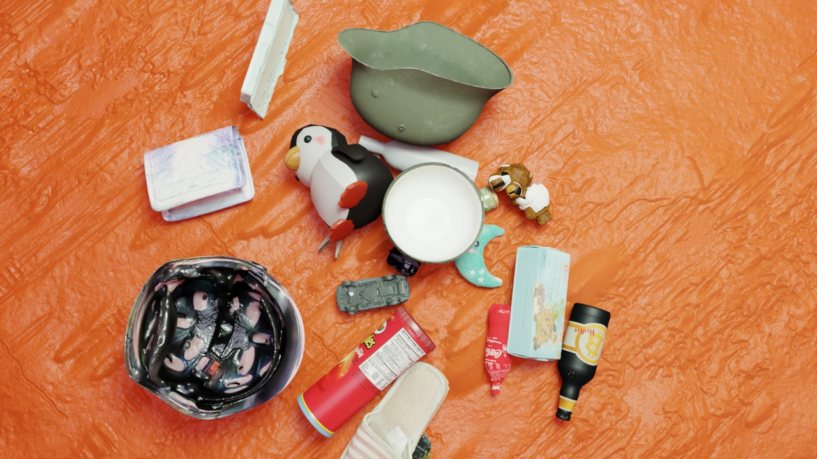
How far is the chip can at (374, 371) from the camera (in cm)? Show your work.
Edges: (308, 420), (419, 326)
Real size across the view: about 22.7 cm
Size in the image = sqrt((419 - 308)^2 + (420 - 326)^2) = 145 px
Focal length: about 590 px
Distance = focal length * real size / size in the image = 590 * 22.7 / 145 = 92.4 cm
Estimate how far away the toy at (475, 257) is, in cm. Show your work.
Edges: (485, 224), (485, 287)
Real size across the view: about 10.4 cm
Size in the image = 287 - 224 = 63 px
Distance = focal length * real size / size in the image = 590 * 10.4 / 63 = 97.4 cm
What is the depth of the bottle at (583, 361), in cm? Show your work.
Edges: (593, 306), (561, 419)
Real size across the view: about 18.5 cm
Size in the image = sqrt((593 - 561)^2 + (419 - 306)^2) = 117 px
Distance = focal length * real size / size in the image = 590 * 18.5 / 117 = 93.3 cm
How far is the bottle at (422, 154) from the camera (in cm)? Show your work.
Edges: (359, 144), (478, 167)
Real size across the view: about 19.8 cm
Size in the image = sqrt((478 - 359)^2 + (167 - 144)^2) = 121 px
Distance = focal length * real size / size in the image = 590 * 19.8 / 121 = 96.5 cm
